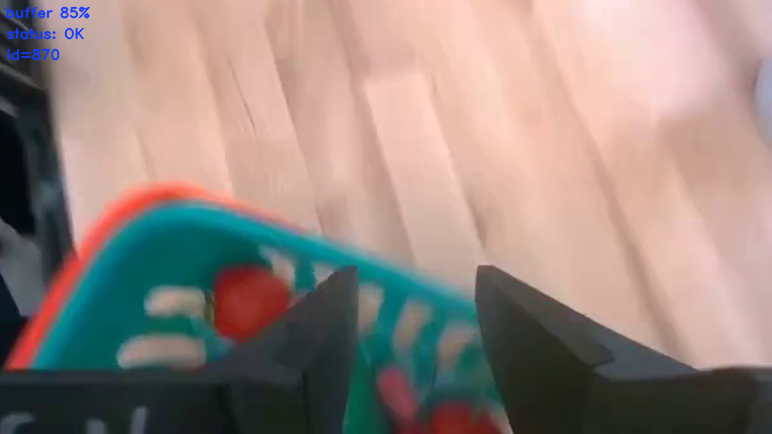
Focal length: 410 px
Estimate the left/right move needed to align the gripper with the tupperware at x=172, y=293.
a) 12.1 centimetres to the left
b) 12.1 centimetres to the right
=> a
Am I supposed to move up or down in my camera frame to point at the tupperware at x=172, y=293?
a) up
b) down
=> b
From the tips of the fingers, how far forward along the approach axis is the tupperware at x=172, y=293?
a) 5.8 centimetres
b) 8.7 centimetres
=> b
